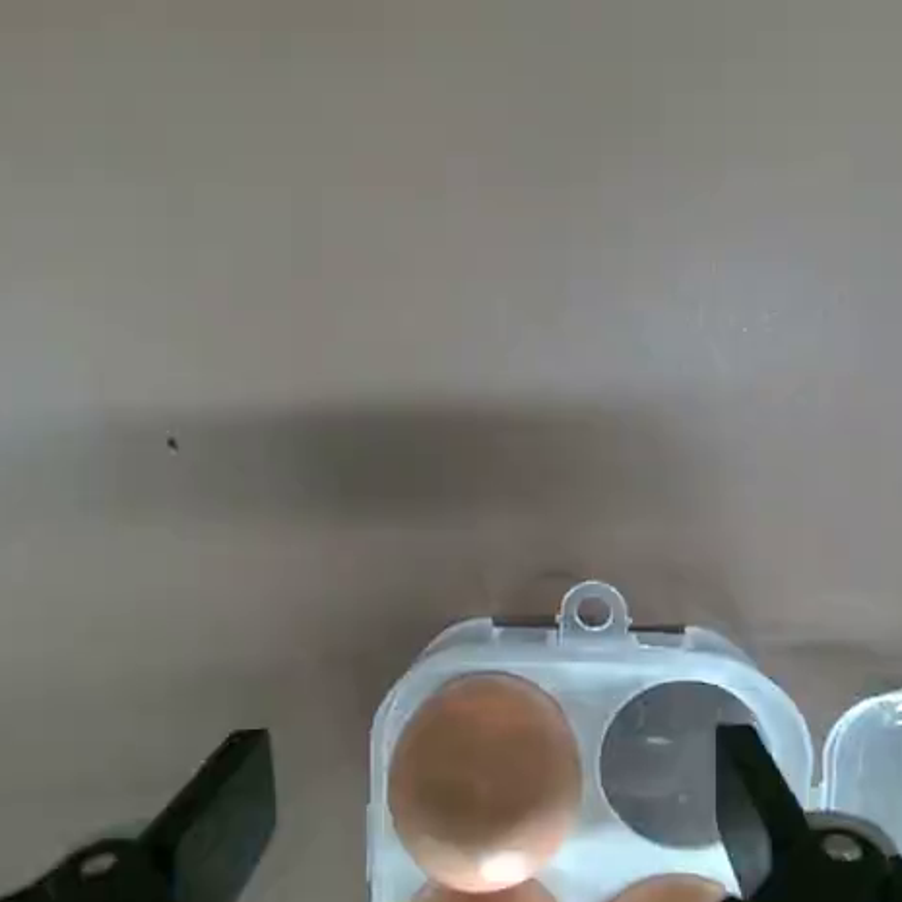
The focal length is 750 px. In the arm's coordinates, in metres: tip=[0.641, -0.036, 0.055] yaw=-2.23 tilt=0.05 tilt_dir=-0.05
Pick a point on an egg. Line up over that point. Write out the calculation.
Egg: pixel (483, 776)
Spot straight below the gripper: (504, 714)
Error right in the image ≈ -0.004 m
Error up in the image ≈ -0.011 m
Image right, in the arm's axes = (cos(yaw), sin(yaw)) = (cos(-2.23), sin(-2.23)) = (-0.612, -0.790)
Image up, in the arm's axes = (-sin(yaw), cos(yaw)) = (0.790, -0.612)
Move = error right * image right + error up * image up = -0.004 * (-0.612, -0.790) + (-0.011) * (0.790, -0.612) = (-0.006, 0.010) m
New position = tip + move = (0.641, -0.036) + (-0.006, 0.010) = (0.635, -0.026) m
Length of the move = sqrt((-0.006)^2 + 0.010^2) = 0.012 m
Lined up before the move (within 0.02 m)? 0.012 < 0.02, so yes
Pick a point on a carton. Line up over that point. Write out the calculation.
Carton: pixel (590, 747)
Spot straight below the gripper: (504, 714)
Error right in the image ≈ 0.020 m
Error up in the image ≈ -0.014 m
Image right, in the arm's axes = (cos(yaw), sin(yaw)) = (cos(-2.23), sin(-2.23)) = (-0.612, -0.790)
Image up, in the arm's axes = (-sin(yaw), cos(yaw)) = (0.790, -0.612)
Move = error right * image right + error up * image up = 0.020 * (-0.612, -0.790) + (-0.014) * (0.790, -0.612) = (-0.023, -0.007) m
New position = tip + move = (0.641, -0.036) + (-0.023, -0.007) = (0.618, -0.043) m
Length of the move = sqrt((-0.023)^2 + (-0.007)^2) = 0.024 m
Lined up before the move (within 0.02 m)? 0.024 >= 0.02, so no
